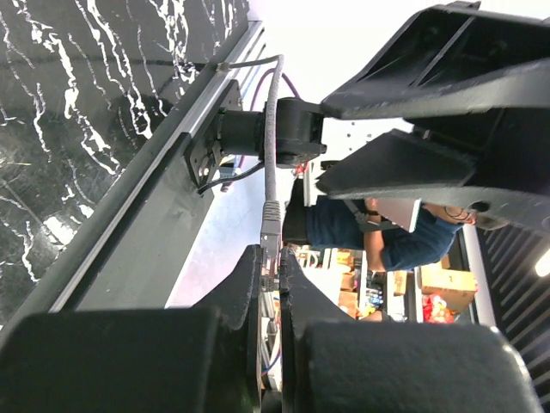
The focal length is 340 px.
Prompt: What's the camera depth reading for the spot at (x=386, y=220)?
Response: Approx. 148.0 cm.

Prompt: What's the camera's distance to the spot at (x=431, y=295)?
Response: Approx. 367.9 cm.

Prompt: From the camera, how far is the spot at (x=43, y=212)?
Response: Approx. 22.4 cm.

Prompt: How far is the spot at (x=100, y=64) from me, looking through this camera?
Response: Approx. 26.2 cm.

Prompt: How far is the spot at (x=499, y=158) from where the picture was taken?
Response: Approx. 16.8 cm.

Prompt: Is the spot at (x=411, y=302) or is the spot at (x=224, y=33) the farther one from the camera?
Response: The spot at (x=411, y=302).

